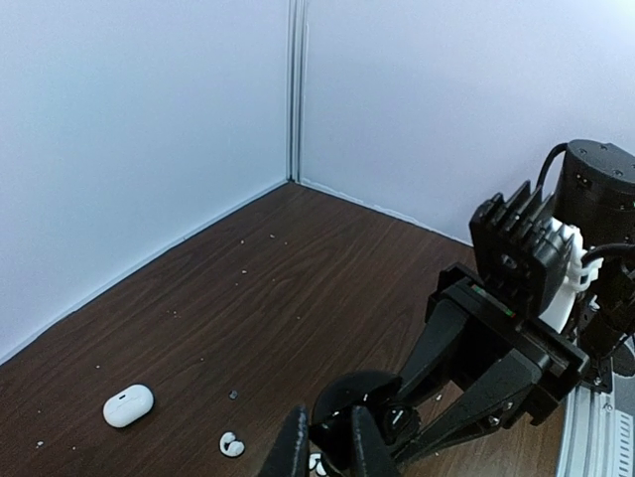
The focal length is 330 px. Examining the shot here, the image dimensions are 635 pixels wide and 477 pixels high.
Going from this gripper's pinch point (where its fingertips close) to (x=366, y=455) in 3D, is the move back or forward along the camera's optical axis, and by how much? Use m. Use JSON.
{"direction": "back", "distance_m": 0.027}

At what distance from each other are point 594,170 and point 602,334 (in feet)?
1.349

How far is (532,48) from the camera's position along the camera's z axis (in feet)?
1.452

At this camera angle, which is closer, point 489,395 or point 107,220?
point 489,395

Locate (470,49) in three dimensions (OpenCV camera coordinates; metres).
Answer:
(0.271, -0.373, 0.510)

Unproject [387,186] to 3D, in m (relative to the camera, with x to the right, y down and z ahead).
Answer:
(0.142, -0.145, 0.758)

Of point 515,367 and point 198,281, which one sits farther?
point 198,281

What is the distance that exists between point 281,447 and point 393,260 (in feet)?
1.771

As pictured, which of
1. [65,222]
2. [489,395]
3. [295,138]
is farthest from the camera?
[295,138]

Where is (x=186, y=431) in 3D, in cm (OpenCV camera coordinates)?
(-15.8, 20.6, 31.6)

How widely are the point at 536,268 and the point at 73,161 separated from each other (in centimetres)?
55.4

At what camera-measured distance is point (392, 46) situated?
591 mm

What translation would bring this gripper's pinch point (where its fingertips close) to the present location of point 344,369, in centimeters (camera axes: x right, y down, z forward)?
(2.3, 9.9, 31.1)

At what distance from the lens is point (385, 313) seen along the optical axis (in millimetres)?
487

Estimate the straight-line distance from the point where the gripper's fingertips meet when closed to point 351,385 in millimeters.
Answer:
34

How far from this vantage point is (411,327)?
466mm

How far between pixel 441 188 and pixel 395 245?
17.6 cm

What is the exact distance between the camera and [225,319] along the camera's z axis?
46.0 cm

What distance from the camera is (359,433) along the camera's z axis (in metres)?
0.075

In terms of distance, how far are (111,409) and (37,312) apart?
0.821ft

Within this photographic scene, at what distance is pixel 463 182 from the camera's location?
2.118 feet

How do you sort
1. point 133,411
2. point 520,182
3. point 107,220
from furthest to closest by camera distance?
point 520,182 → point 107,220 → point 133,411

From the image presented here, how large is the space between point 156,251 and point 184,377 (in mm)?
293

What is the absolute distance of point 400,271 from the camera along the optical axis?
0.568 meters

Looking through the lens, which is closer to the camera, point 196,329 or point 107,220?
point 196,329

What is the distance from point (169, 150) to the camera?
54.2 centimetres

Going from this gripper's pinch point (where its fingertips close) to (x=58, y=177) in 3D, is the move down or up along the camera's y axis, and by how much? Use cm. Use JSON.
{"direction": "up", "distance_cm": 15.8}
